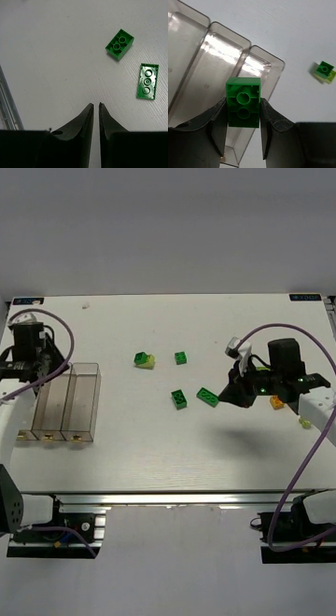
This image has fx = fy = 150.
Prompt: How far would the fingers have to move in a straight line to touch the green two-stud lego at column 119, row 45? Roughly is fine. Tell me briefly.
Response: Estimated at 6 inches.

Prompt: How far would the fingers have to move in a straight line to touch the upside-down green lego at column 148, row 81? Roughly is fine. Tell me briefly.
Response: Estimated at 6 inches.

